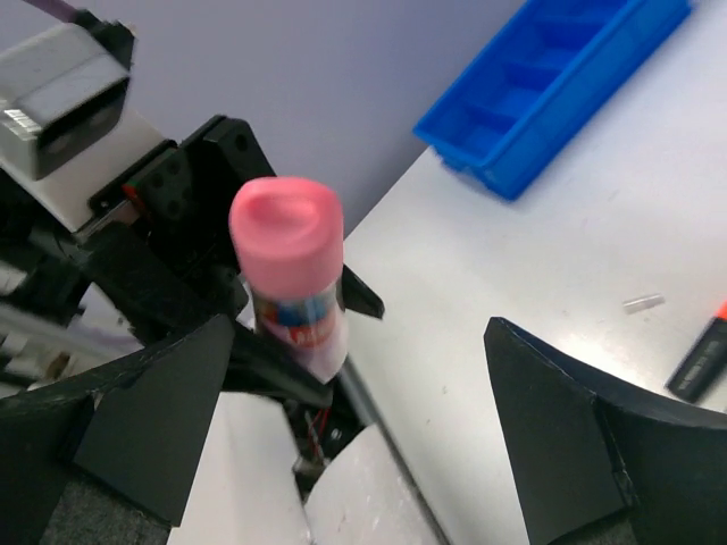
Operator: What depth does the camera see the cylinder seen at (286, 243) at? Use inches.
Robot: 6.2
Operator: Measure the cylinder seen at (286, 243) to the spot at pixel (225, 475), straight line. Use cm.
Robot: 67.6
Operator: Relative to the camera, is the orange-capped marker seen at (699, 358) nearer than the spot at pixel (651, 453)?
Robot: no
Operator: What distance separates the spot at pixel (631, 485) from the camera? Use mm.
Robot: 65
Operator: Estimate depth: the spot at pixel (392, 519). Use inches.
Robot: 18.5
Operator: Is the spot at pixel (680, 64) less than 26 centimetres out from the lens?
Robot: no
